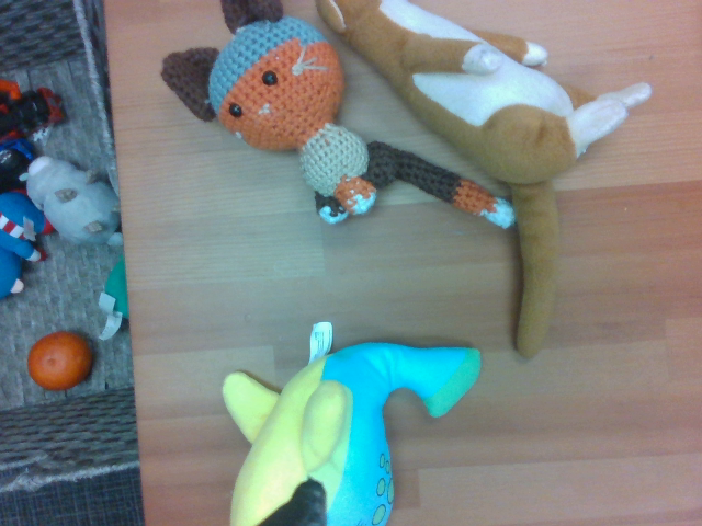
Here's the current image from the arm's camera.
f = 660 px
### What distance is the crocheted doll at [287, 92] from the camera at?
38.4 cm

### How much distance separates the camera from point [153, 329]?
44.0 cm

### Please report the distance between the lens and point [191, 237].
44.0 cm

### What's the depth to the blue-and-yellow plush fish at [330, 433]?
35.4 cm

### Could you estimate how far point [137, 336] is from the camera?
44.1 cm

### Where along the depth axis is point [575, 369], counting from the camera?
42.8 cm

### Q: distance between the crocheted doll at [287, 92] and the blue-and-yellow plush fish at [330, 433]?
19.3 cm

